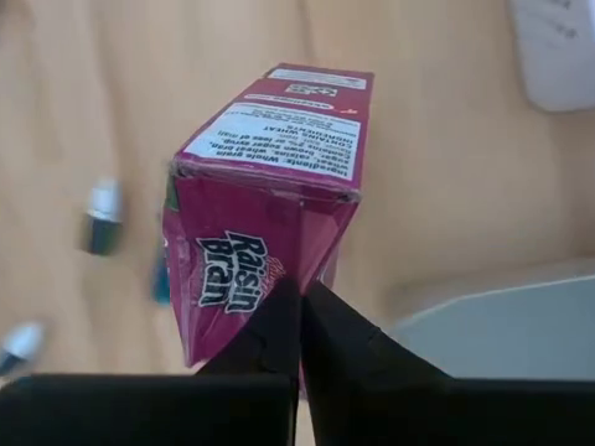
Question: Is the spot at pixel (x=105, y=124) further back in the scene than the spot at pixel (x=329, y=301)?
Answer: yes

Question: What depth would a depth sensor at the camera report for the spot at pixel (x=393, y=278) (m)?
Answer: 0.233 m

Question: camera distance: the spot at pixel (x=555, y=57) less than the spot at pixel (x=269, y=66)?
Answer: yes

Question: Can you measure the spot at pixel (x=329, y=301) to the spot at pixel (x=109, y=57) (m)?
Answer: 0.244 m

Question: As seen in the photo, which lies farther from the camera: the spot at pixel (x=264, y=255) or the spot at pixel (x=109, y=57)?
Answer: the spot at pixel (x=109, y=57)

